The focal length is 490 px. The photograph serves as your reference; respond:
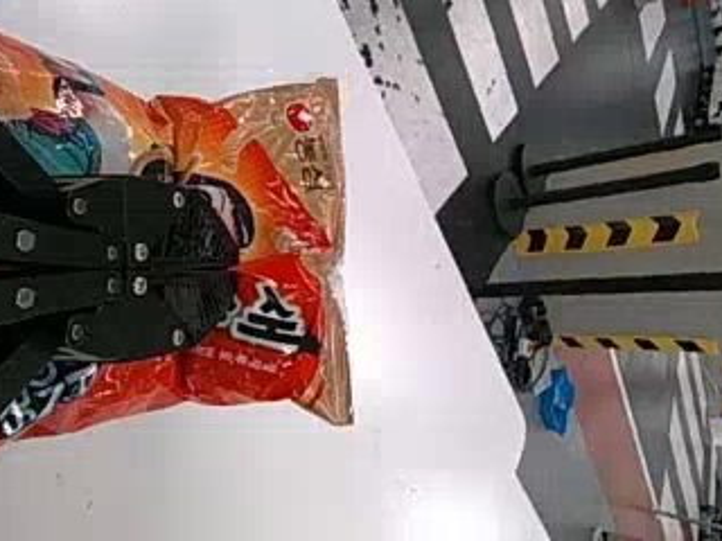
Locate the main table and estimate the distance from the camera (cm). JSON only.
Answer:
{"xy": [420, 418], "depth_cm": 49.2}

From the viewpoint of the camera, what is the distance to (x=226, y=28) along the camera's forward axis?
0.35m

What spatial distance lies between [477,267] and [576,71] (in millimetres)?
2126

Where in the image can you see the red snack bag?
(262, 366)

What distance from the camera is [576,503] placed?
286.4 cm

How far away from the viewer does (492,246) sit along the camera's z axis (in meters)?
2.25

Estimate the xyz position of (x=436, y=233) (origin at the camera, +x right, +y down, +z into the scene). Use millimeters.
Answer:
(83, -41, 530)

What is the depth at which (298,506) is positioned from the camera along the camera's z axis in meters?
0.37

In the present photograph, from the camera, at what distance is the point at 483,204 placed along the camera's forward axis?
87.04 inches

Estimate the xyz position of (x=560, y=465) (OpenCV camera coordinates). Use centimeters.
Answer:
(113.8, 111.4, 271.4)

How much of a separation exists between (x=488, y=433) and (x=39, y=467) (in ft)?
1.57

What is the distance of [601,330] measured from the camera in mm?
2408

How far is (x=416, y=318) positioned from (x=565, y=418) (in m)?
2.45

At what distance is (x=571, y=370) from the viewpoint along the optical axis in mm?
2903

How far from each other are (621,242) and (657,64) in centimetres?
523.3

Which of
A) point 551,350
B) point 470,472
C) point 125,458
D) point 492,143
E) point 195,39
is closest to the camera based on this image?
point 125,458

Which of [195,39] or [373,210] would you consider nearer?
[195,39]

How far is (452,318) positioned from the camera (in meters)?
0.55

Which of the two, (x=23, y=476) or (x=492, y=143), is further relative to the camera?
(x=492, y=143)
